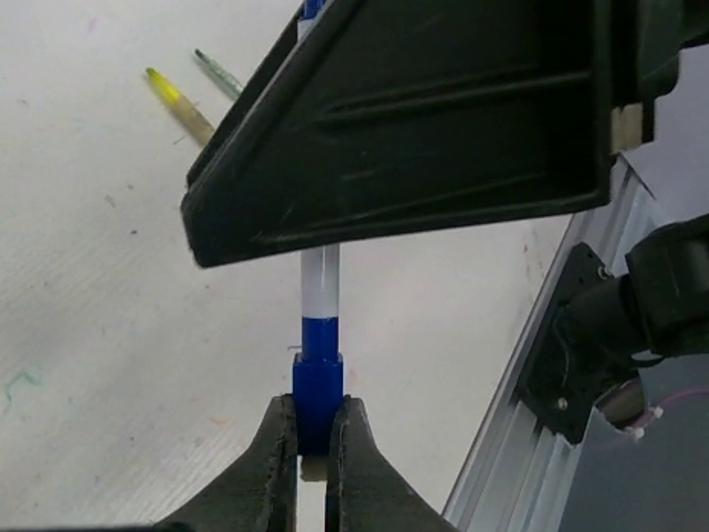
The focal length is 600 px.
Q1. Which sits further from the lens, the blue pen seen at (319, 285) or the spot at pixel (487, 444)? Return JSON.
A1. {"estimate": "spot at pixel (487, 444)"}

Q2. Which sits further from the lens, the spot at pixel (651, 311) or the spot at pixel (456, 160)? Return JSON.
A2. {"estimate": "spot at pixel (651, 311)"}

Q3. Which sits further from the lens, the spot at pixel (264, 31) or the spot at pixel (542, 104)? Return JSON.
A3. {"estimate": "spot at pixel (264, 31)"}

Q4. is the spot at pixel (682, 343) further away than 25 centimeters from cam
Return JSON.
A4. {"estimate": true}

